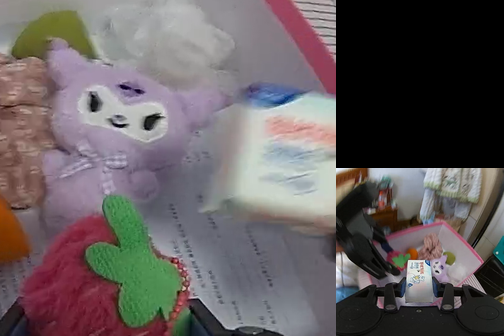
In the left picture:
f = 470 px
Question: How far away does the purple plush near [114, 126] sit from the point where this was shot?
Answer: Approximately 24.4 centimetres

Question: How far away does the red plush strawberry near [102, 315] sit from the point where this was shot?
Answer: Approximately 13.1 centimetres

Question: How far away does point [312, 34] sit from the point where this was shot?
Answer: Approximately 21.6 centimetres

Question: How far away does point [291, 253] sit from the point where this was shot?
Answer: Approximately 26.6 centimetres

